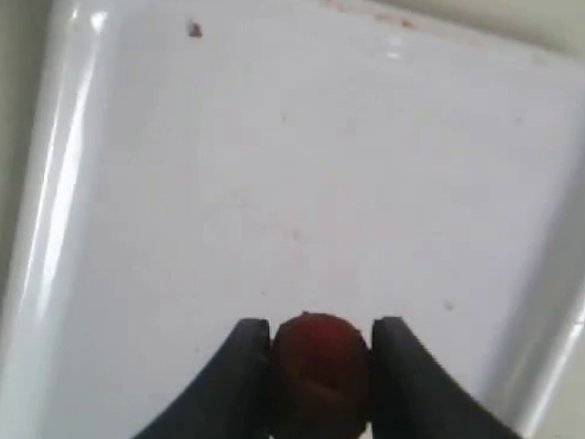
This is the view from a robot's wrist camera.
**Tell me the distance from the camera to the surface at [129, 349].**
The surface at [129, 349] sits about 0.232 metres away.

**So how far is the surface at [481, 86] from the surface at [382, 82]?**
Around 0.033 metres, point to point.

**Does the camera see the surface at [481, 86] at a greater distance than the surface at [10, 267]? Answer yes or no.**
no

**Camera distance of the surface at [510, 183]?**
About 0.199 metres.

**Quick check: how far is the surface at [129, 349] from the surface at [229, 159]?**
Approximately 0.085 metres.

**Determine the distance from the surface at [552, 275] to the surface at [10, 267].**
That's roughly 0.196 metres.

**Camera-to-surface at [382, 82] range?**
It's about 0.194 metres away.

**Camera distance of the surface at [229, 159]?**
About 0.207 metres.

